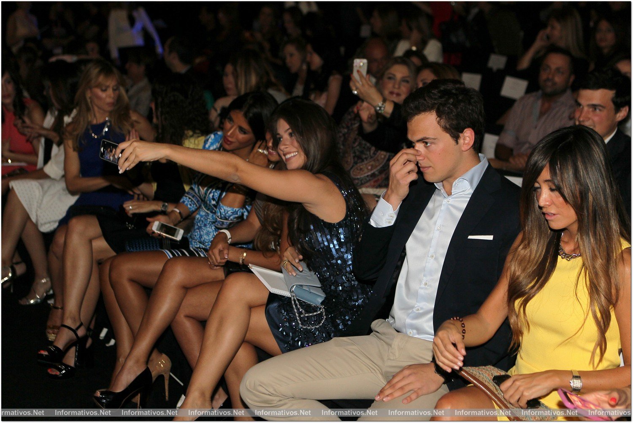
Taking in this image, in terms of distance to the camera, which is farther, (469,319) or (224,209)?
(224,209)

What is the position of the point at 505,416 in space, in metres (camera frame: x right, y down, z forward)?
(0.56, 0.60, 1.76)

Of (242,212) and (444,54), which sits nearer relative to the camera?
(242,212)

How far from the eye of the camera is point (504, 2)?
21.4ft

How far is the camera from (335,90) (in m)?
5.04

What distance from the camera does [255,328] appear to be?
2.44 meters

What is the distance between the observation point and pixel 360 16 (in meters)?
7.52

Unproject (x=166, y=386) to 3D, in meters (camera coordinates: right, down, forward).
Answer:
(-0.73, 0.86, 2.92)

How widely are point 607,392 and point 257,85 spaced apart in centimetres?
369

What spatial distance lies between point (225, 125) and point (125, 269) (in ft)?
3.14

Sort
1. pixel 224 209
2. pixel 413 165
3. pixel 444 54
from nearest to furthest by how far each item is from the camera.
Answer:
1. pixel 413 165
2. pixel 224 209
3. pixel 444 54

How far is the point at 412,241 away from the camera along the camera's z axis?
87.4 inches

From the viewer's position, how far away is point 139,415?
266cm

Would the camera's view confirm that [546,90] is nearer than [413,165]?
No

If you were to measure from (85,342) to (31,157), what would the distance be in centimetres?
237

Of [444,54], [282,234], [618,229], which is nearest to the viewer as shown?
[618,229]

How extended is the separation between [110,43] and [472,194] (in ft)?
25.3

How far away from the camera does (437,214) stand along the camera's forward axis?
2.18 metres

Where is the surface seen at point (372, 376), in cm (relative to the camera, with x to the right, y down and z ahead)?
(20, 59, 213)

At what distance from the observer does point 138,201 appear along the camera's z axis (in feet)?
11.3

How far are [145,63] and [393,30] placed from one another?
105 inches

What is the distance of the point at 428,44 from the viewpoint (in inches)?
231

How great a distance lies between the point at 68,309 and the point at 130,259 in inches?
21.1
